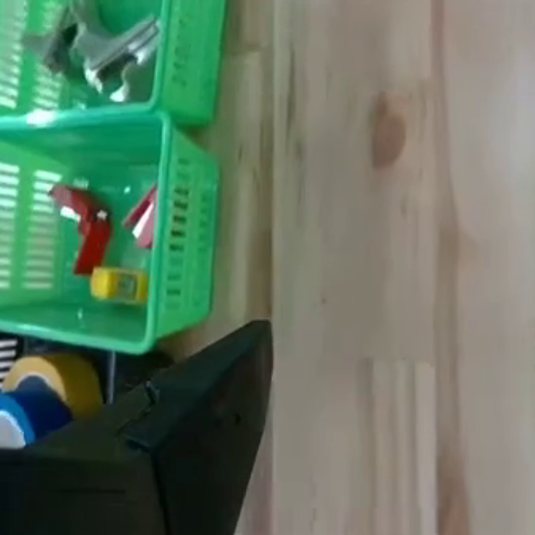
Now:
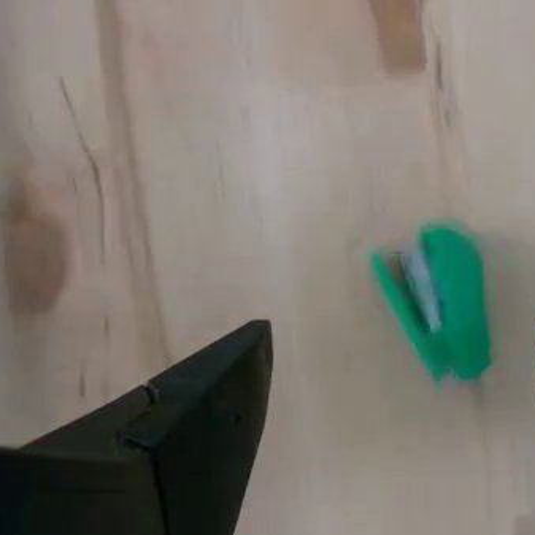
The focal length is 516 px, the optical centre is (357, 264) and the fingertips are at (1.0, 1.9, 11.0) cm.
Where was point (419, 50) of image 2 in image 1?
out of view
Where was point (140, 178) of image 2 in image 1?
[445, 93]
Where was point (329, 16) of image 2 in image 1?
out of view
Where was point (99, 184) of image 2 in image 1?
[423, 97]
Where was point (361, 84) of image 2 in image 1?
out of view
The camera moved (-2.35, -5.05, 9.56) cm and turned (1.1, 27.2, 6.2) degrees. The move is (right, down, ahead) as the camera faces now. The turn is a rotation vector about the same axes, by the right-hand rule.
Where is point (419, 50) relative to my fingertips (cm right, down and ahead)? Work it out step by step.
In image 1: out of view, so can't triangulate
Depth by eye ≈ 14.5 cm
Right of the camera = (x - centre x) · depth / focal length = (419 - 357) · 14.5 / 516 = 1.7 cm
Down from the camera = (y - centre y) · depth / focal length = (50 - 264) · 14.5 / 516 = -6.0 cm
Offset = (right, down, depth) - fingertips = (1.7, -6.0, 14.5) - (1.0, 1.9, 11.0) = (0.7, -7.9, 3.5) cm
Between the fingers? no
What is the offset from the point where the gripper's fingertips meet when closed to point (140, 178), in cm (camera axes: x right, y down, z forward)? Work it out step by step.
In image 1: (445, 93)
Lens distortion: small
Corrected for the turn = (445, 93) rotated by (-1.1, -27.2, -6.2) degrees = (175, 102)
Disparity in y = 102 - 178 = -76 px
Pixels from centre = 102 - 264 = -162 px
Depth = (focal length · move down - pixels from centre · move ahead) / disparity = (516 · (-5.05) - (-162) · 9.56) / (-76) = (-2605.8 - (-1548.72)) / (-76) = -1057.08 / (-76) = 13.9 cm
Right of the camera = (x - centre x) · depth / focal length = (140 - 357) · 13.9 / 516 = -5.8 cm
Down from the camera = (y - centre y) · depth / focal length = (178 - 264) · 13.9 / 516 = -2.3 cm
Offset = (right, down, depth) - fingertips = (-5.8, -2.3, 13.9) - (1.0, 1.9, 11.0) = (-6.8, -4.2, 2.9) cm
Between the fingers? no
